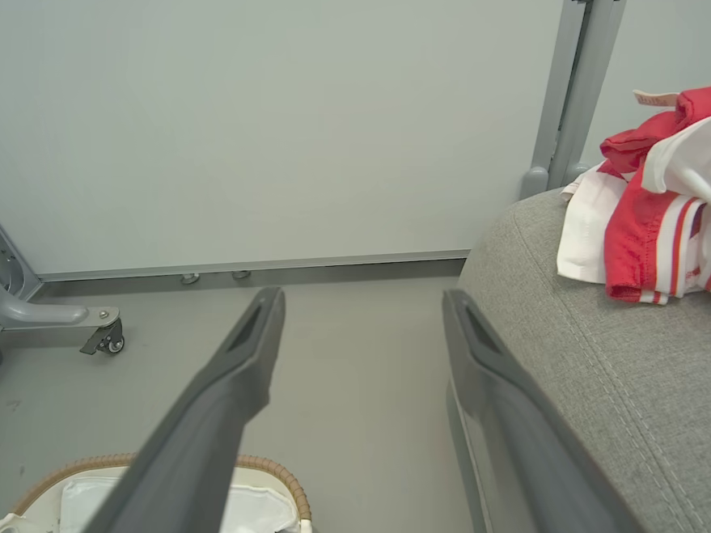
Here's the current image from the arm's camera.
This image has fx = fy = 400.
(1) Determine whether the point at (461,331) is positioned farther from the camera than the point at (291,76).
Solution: No.
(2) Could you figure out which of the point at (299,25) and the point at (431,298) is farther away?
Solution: The point at (431,298).
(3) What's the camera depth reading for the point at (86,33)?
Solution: 0.522 meters.
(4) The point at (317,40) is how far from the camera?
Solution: 0.537 meters.
